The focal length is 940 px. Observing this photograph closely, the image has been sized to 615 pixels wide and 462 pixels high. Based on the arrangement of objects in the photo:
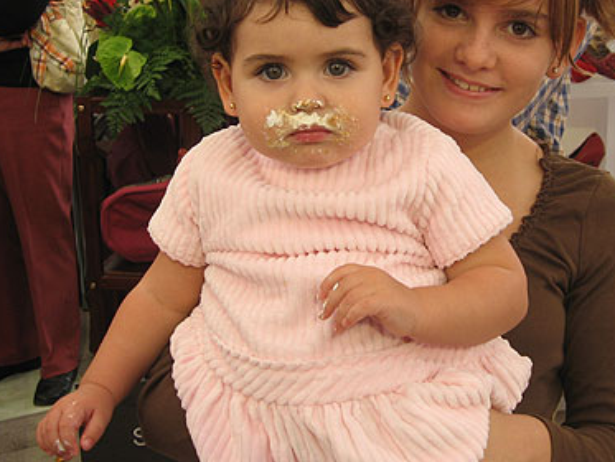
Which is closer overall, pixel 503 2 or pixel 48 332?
pixel 503 2

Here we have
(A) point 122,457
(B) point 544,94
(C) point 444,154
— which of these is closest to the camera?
(C) point 444,154

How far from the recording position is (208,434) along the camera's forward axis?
1006 mm

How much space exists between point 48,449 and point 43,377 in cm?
250

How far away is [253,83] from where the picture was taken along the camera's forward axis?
0.99 metres

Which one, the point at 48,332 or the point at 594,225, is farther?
the point at 48,332

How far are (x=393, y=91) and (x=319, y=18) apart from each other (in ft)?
0.46

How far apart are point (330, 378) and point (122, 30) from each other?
1691mm

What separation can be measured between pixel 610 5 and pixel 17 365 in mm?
3023

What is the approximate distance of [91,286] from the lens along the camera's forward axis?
2756 mm

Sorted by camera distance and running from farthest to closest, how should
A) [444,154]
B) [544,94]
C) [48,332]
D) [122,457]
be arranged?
[48,332] > [122,457] > [544,94] > [444,154]

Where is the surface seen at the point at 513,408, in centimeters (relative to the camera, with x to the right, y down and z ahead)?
(23, 20, 107)

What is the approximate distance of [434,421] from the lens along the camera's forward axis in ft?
3.07

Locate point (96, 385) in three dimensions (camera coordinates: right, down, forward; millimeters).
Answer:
(-235, 172, 1097)

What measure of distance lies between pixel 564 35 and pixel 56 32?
2.34 metres

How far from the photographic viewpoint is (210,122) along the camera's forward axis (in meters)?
2.34

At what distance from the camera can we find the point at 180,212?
1096 millimetres

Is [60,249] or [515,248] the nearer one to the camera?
[515,248]

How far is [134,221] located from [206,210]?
1542mm

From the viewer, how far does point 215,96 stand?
2379mm

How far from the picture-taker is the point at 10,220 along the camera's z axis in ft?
11.3

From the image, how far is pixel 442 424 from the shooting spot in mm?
939

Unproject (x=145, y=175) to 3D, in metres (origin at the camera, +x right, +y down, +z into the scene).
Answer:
(-0.51, -0.18, 3.02)
